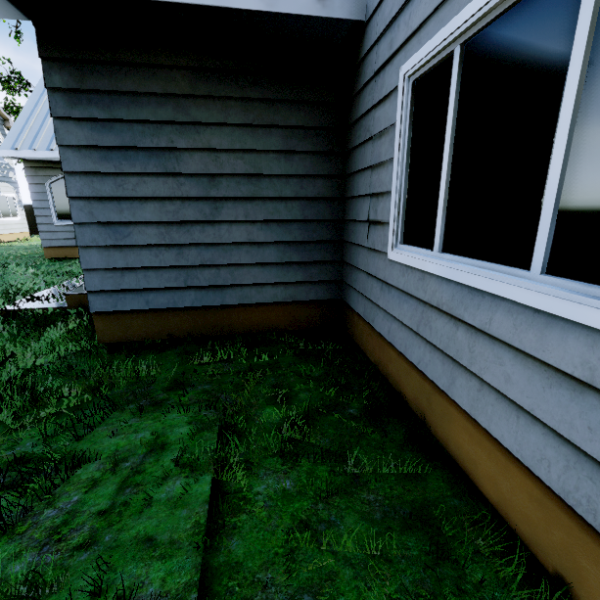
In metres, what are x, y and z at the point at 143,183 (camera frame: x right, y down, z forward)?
(-1.67, -1.24, 3.34)

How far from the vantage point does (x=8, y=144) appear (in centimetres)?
946

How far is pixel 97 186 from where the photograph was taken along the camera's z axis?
3277mm

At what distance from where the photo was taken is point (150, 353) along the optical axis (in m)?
3.56

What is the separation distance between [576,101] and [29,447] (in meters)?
3.54

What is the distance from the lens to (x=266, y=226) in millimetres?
3674

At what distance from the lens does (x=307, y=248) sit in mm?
3820

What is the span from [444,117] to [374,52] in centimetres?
135

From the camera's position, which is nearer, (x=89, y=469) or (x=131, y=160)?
(x=89, y=469)

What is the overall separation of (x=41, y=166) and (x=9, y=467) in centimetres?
1149

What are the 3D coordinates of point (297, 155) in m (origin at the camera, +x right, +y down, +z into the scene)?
(-0.03, -1.64, 3.52)

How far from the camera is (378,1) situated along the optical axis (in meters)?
2.56

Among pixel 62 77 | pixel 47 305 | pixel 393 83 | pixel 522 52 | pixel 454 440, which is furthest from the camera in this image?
pixel 47 305

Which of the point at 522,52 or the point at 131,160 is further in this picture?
the point at 131,160

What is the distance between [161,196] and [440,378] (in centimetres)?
322

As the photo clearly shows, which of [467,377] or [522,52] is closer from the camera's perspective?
[522,52]

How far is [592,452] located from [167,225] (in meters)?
3.73

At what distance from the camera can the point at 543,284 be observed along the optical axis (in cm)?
128

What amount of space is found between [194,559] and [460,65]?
288cm

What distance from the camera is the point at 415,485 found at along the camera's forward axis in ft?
6.05

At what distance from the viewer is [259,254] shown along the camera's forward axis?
12.3 ft

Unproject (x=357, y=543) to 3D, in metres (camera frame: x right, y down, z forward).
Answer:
(0.28, 1.19, 1.53)

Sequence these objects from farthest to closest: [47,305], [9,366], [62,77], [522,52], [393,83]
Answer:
1. [47,305]
2. [9,366]
3. [62,77]
4. [393,83]
5. [522,52]
